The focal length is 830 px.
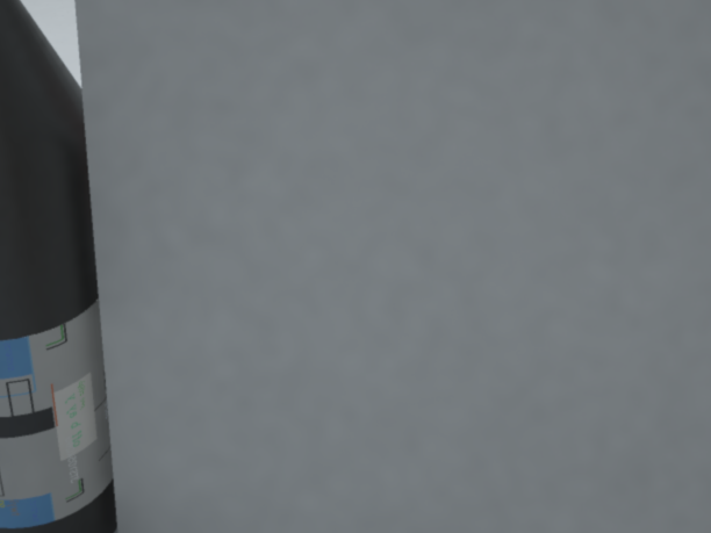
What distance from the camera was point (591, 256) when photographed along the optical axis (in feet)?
0.813

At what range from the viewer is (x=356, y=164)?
0.872 feet

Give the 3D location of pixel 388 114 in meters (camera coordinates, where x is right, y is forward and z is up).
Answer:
(0.010, 0.252, 0.047)

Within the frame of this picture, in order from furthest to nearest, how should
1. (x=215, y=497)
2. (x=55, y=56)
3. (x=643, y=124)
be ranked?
(x=215, y=497) > (x=55, y=56) > (x=643, y=124)

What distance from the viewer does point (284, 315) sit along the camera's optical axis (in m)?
0.311

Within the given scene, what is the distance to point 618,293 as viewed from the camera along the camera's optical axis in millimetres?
250

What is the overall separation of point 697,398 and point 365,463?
0.133 metres

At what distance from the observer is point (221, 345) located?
1.093 ft

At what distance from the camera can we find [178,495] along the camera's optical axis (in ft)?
1.300

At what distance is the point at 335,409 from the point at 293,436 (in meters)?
0.029

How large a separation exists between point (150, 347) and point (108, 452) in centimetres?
9.2

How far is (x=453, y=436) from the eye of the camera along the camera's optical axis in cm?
30.6

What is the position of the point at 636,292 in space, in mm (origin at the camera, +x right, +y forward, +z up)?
(84, 247, -8)

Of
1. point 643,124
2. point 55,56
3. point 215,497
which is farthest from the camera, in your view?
point 215,497

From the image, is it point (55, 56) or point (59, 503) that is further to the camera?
point (59, 503)

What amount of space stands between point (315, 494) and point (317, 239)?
0.126m

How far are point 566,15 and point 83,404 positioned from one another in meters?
0.273

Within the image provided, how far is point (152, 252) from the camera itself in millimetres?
323

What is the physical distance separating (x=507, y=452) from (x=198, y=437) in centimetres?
14.3

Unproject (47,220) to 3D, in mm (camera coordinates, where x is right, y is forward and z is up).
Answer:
(-118, 316, 18)

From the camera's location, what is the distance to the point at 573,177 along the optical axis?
0.238m

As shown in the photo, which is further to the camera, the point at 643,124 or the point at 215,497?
the point at 215,497

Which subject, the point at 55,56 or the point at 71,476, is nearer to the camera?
the point at 55,56
